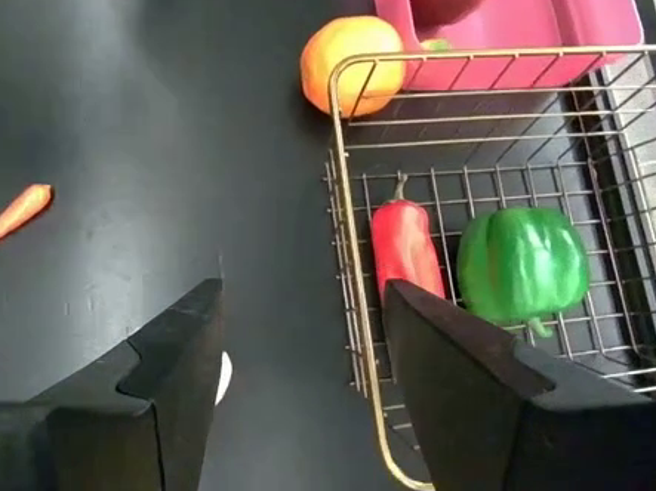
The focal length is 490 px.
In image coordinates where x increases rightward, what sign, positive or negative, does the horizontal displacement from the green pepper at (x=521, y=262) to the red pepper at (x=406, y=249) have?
negative
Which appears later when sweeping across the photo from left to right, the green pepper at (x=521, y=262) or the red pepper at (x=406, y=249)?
the green pepper
